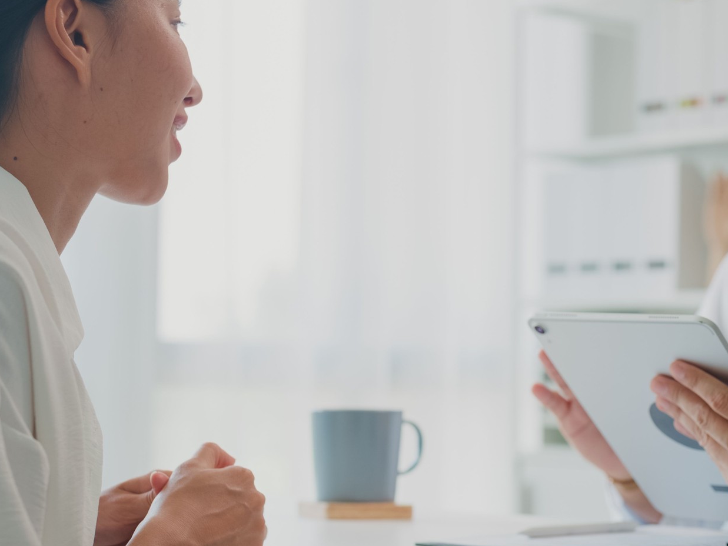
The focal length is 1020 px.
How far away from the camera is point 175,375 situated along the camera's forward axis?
8.10ft

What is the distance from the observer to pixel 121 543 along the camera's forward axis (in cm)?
98

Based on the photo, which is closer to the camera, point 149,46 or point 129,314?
point 149,46

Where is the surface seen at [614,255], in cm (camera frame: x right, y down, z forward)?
(62, -4, 249)

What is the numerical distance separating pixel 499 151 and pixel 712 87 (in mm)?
827

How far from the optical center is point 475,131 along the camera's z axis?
121 inches

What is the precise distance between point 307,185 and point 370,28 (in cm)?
49

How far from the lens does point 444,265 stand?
2978 mm

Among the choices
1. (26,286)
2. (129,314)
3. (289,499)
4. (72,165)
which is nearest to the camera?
(26,286)

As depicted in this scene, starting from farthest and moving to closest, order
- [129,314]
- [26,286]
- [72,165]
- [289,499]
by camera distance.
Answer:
[289,499]
[129,314]
[72,165]
[26,286]

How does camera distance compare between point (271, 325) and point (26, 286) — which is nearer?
point (26, 286)

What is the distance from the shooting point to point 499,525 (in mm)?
1172

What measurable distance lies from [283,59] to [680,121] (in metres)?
1.01

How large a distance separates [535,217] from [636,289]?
29.3 inches

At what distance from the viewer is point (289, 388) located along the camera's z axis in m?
2.64

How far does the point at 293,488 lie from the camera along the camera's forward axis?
103 inches

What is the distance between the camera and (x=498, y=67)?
122 inches

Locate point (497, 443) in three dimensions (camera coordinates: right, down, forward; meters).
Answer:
(0.40, 0.51, 3.03)

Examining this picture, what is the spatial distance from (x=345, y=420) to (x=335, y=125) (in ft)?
5.35

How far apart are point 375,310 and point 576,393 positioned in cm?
166

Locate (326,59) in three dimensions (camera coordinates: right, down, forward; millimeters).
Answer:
(-100, -571, 2752)

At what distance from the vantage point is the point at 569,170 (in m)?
2.70

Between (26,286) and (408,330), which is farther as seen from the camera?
(408,330)
